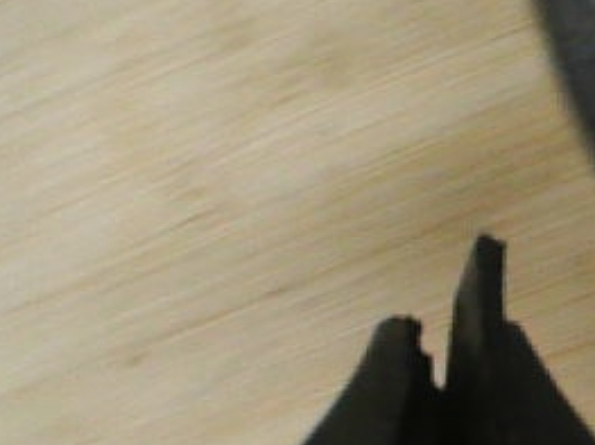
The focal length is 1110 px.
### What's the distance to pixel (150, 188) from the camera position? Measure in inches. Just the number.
10.6

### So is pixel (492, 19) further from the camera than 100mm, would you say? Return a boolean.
True

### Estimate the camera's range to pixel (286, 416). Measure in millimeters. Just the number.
257

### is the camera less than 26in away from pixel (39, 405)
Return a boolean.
True

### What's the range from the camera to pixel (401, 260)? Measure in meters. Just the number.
0.251

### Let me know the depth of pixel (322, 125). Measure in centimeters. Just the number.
25.8

